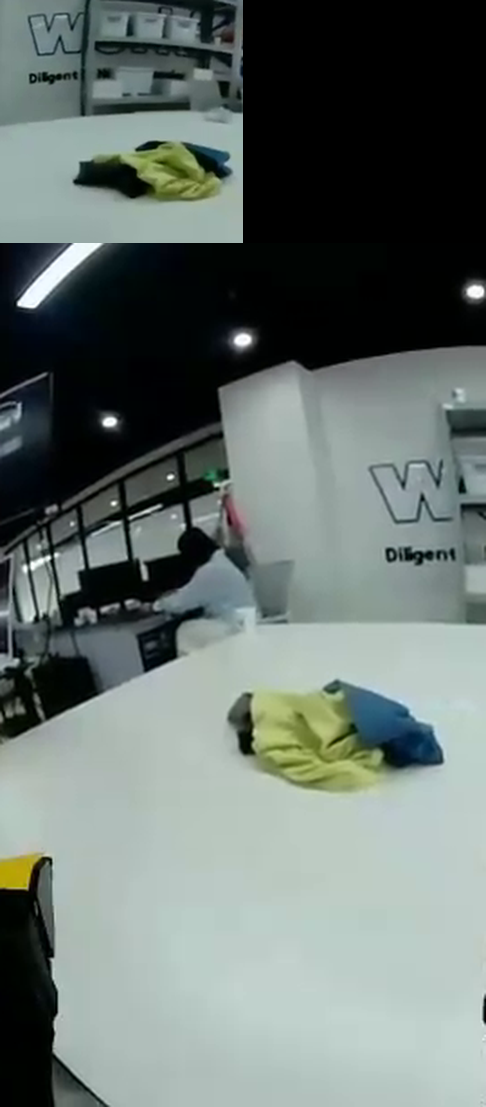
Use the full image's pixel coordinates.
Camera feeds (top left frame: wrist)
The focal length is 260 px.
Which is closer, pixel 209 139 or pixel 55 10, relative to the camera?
pixel 209 139

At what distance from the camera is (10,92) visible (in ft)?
8.449

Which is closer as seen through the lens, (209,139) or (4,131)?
(209,139)

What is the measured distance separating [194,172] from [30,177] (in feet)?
1.117

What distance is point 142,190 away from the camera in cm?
44.0

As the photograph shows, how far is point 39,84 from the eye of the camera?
105.02 inches

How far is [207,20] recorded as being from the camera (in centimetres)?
301.3

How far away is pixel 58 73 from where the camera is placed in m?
2.704

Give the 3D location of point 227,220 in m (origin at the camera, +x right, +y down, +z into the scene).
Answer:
(0.156, 0.144, 0.340)

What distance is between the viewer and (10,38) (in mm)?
2473

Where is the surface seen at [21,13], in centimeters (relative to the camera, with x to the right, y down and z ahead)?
(-109.7, -117.6, 246.2)

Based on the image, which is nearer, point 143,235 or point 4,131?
point 143,235

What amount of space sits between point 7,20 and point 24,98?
34.67 inches

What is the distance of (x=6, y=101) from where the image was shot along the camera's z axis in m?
2.572

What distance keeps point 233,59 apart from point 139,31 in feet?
3.379

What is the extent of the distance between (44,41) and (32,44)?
0.133 m

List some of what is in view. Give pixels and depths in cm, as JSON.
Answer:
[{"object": "wall lettering", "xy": [61, 33], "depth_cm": 263.6}, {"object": "crumpled garment", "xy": [152, 169], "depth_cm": 43.8}]

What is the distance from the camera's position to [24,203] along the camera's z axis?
16.31 inches
